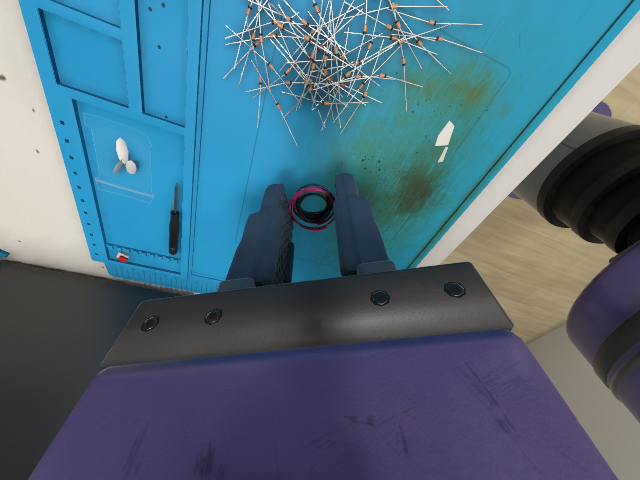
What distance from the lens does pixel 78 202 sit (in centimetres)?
19.4

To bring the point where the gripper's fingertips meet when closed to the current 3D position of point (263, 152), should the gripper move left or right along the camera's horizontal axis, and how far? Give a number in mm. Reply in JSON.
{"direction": "left", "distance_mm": 36}

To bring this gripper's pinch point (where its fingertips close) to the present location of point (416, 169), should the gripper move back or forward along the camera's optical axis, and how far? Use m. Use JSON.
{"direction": "forward", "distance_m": 0.036}

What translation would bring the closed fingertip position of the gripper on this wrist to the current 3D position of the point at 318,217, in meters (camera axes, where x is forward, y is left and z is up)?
(0.005, -0.003, -0.010)

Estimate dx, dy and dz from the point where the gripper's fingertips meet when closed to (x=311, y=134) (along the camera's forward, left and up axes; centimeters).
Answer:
(1.8, 0.1, 4.7)

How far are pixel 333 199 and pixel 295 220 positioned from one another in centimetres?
2.7

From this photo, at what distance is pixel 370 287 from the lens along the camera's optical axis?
0.211 ft

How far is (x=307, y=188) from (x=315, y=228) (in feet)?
0.094

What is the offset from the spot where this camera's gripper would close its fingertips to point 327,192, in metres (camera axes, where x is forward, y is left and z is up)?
(-0.011, -0.009, 0.002)

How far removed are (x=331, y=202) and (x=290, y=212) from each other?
26mm

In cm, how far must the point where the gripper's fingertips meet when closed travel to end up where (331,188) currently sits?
4.9

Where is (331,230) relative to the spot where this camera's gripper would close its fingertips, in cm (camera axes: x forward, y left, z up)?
(7.1, -1.5, -1.6)

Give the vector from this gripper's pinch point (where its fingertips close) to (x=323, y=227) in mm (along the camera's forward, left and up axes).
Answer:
(3, -7, -17)

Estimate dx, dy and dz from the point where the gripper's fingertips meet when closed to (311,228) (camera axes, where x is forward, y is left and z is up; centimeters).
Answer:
(0.4, 0.1, -1.7)

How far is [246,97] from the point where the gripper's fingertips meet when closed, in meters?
0.076

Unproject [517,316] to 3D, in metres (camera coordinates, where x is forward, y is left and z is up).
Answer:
(1.678, -1.329, -0.515)

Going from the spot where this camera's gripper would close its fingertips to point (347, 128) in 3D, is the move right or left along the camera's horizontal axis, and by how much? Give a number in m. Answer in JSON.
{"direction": "right", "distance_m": 0.023}

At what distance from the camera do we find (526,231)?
120.6 cm

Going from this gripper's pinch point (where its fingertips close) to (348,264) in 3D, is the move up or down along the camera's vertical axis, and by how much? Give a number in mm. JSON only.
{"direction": "down", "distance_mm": 33}

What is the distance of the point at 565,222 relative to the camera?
39.0cm
